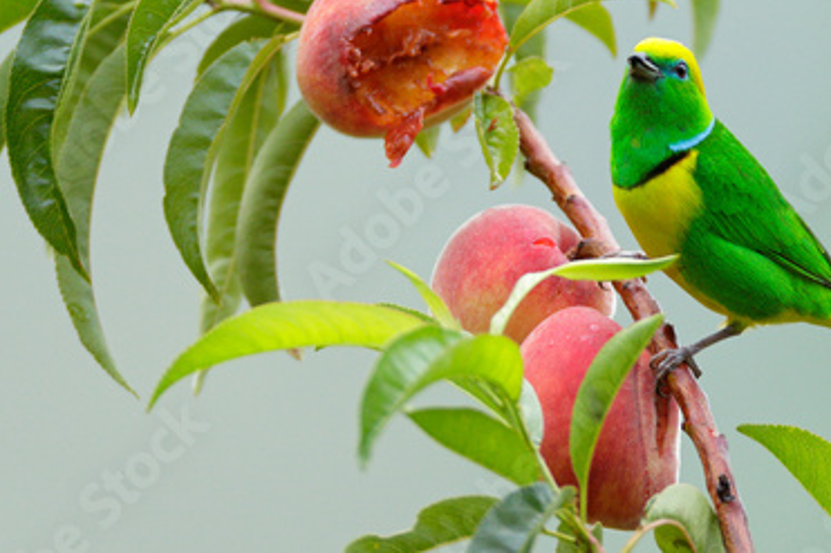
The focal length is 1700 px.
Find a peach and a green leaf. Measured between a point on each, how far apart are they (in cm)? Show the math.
Peach: pixel (623, 419), depth ~ 46.2 cm
Green leaf: pixel (45, 92), depth ~ 47.6 cm
Difference across the image ~ 18.4 cm
Depth difference = 47.6 - 46.2 = 1.4 cm
Straight-line distance = sqrt(difference across the image**2 + depth difference**2) = sqrt(18.4**2 + 1.4**2) = 18.5 cm
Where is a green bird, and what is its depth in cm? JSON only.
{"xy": [720, 213], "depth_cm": 52.1}
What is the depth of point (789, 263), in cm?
51.9
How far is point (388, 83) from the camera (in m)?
0.50
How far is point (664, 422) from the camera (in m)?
0.47
